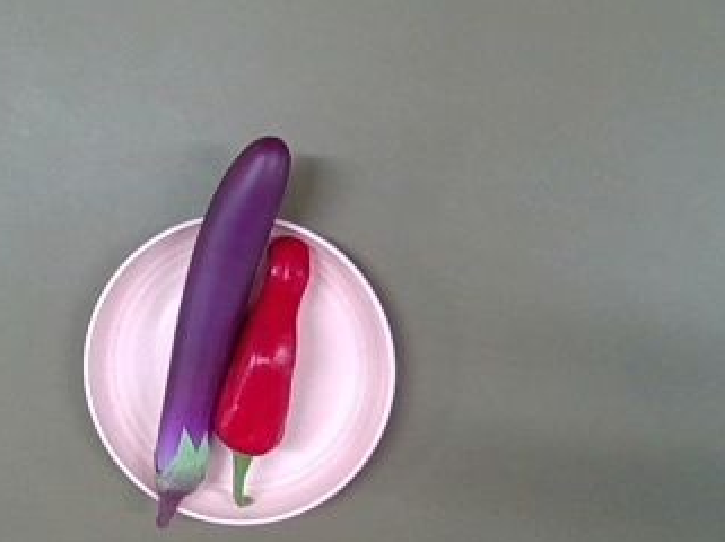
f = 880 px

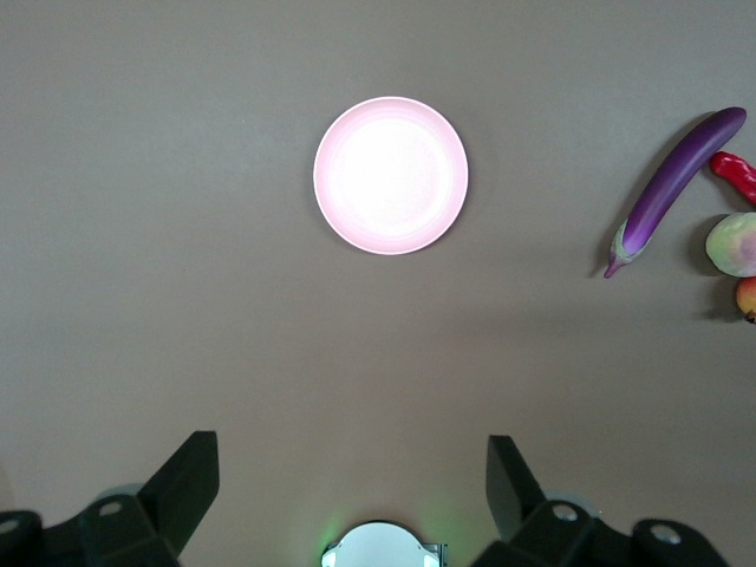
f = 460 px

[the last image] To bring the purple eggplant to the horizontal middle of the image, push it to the left.
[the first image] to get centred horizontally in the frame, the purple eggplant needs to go right.
